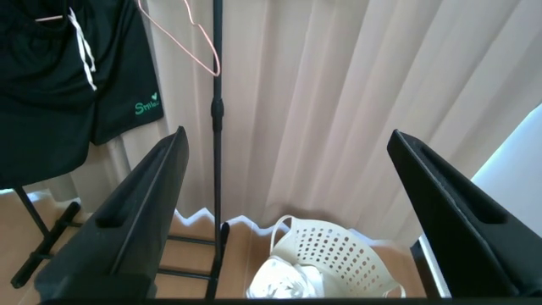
Distance of pixel (x=470, y=17) from camera < 1 m? Yes.
I want the one farther from the camera, pixel (x=15, y=133) or pixel (x=459, y=119). Pixel (x=459, y=119).
Is pixel (x=239, y=207) out past 2.6 m from the camera? No.
